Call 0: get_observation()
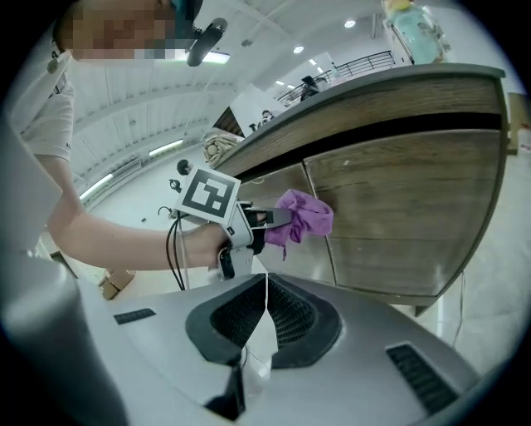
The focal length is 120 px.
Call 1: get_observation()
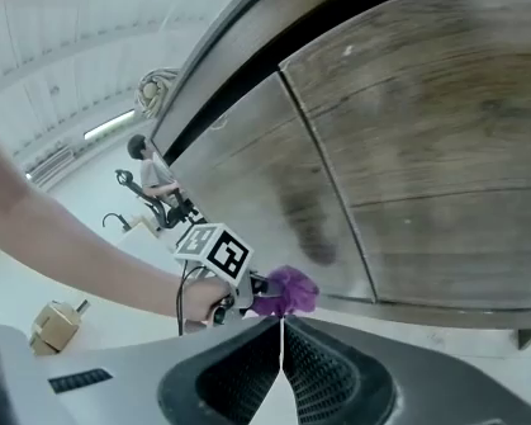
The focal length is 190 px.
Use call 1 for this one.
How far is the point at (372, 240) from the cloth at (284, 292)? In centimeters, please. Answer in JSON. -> {"value_cm": 18.8}
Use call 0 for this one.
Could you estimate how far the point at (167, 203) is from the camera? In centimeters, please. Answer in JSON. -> {"value_cm": 398.0}
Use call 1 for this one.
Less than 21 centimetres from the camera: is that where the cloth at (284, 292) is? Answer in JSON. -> {"value": false}
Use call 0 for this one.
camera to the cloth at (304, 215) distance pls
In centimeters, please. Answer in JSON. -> {"value_cm": 22.9}
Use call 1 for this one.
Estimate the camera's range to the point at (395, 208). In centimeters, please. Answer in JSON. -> {"value_cm": 20.9}
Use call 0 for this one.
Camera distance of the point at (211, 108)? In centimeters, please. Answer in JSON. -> {"value_cm": 310.1}
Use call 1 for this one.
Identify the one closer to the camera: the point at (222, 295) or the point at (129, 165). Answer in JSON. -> {"value": "point at (222, 295)"}
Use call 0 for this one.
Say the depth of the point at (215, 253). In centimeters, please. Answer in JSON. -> {"value_cm": 16.5}
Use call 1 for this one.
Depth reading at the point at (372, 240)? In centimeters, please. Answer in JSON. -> {"value_cm": 26.1}
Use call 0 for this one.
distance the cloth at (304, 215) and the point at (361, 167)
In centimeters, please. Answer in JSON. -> {"value_cm": 13.0}
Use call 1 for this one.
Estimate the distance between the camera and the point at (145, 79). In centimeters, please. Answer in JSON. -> {"value_cm": 28.8}
